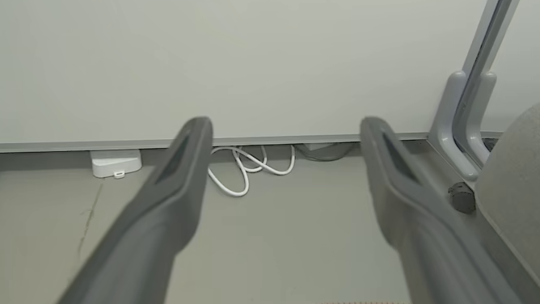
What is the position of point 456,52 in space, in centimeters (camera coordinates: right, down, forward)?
(39.4, -20.8, 78.2)

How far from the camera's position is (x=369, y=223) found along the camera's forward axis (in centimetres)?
77.6

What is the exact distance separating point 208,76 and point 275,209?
28.6 centimetres

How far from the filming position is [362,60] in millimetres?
761

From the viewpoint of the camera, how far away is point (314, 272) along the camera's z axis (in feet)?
2.237

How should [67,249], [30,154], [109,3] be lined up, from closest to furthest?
1. [109,3]
2. [67,249]
3. [30,154]

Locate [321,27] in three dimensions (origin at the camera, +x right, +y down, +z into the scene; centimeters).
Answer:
(9.6, -23.1, 70.4)

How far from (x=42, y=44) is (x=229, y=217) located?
0.439 metres

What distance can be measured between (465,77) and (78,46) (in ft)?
2.509

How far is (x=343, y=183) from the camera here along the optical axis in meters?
0.866

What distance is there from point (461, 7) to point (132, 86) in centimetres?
64.7

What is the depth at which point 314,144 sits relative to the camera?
37.01 inches

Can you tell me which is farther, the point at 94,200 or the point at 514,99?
the point at 514,99

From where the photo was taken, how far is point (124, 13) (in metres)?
0.641

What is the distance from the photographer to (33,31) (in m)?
0.639

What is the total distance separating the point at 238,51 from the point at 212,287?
40.0 centimetres

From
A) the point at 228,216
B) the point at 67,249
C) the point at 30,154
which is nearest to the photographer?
the point at 67,249

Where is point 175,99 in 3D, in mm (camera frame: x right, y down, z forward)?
(-178, -100, 756)

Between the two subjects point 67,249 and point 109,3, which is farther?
point 67,249

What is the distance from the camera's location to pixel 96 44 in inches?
26.24

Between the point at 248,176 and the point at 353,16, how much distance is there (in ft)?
1.292

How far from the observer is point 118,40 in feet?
2.190

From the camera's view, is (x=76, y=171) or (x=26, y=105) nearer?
(x=26, y=105)
